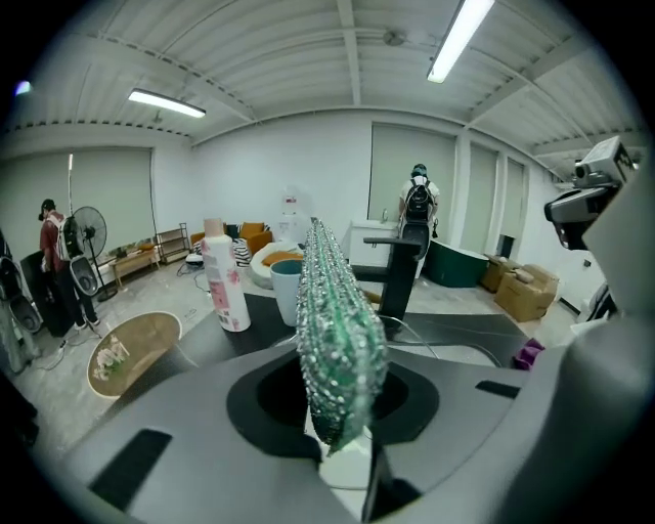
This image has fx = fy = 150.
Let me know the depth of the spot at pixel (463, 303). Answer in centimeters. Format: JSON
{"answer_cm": 164.7}
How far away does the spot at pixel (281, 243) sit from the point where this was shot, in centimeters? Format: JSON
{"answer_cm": 242.4}
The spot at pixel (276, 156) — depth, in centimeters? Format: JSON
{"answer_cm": 240.3}
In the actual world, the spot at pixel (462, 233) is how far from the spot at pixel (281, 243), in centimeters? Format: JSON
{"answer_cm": 320.2}
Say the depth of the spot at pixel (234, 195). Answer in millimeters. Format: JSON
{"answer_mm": 2752}
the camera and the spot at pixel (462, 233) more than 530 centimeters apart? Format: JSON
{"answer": false}
